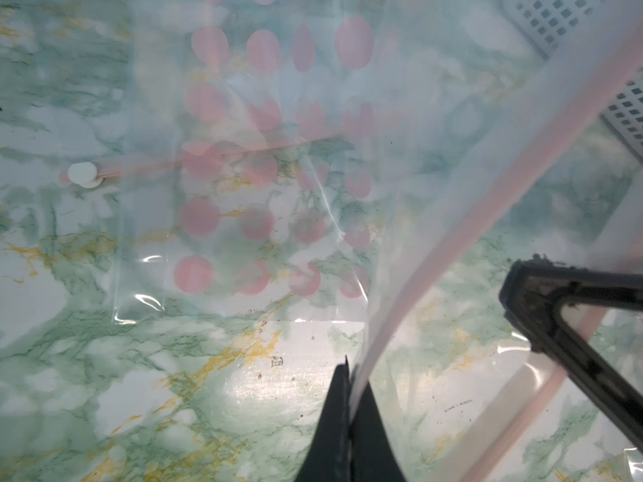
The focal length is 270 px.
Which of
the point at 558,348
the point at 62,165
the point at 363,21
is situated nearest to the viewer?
the point at 558,348

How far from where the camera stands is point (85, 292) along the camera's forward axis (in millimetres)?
206

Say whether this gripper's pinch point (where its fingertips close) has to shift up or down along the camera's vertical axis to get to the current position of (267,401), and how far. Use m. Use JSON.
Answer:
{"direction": "down", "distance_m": 0.071}

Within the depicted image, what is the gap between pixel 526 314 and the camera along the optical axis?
8.7 centimetres

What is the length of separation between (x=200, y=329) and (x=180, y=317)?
1.7 centimetres

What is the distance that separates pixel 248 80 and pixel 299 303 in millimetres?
175

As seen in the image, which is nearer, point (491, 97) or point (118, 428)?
point (118, 428)

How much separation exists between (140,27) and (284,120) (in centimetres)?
12.3

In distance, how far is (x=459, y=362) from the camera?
0.241 m

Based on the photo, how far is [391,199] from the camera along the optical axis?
0.234 m

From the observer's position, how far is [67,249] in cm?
20.5

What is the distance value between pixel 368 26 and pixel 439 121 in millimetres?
103

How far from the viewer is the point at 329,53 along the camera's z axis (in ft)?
0.746

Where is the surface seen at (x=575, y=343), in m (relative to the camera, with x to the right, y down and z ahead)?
(0.081, 0.031, 0.081)

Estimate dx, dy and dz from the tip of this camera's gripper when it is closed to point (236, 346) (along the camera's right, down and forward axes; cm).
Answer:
(-7.3, 3.0, 12.1)

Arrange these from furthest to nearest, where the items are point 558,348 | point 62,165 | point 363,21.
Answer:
1. point 363,21
2. point 62,165
3. point 558,348

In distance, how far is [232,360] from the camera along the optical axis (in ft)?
0.715

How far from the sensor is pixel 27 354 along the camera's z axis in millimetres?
202

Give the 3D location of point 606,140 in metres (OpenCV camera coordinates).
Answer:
(0.315, -0.104, 0.266)

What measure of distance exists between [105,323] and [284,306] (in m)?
0.124

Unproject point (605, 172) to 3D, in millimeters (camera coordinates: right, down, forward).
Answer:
(311, -70, 265)

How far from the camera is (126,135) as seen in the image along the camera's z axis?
20.9cm

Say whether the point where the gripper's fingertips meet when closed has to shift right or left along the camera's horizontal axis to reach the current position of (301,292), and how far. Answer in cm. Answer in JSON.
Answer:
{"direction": "left", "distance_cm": 2.4}

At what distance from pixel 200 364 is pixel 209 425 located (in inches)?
1.70

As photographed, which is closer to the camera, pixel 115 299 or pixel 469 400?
pixel 115 299

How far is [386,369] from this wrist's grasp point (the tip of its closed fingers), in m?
0.154

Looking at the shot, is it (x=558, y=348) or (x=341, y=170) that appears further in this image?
(x=341, y=170)
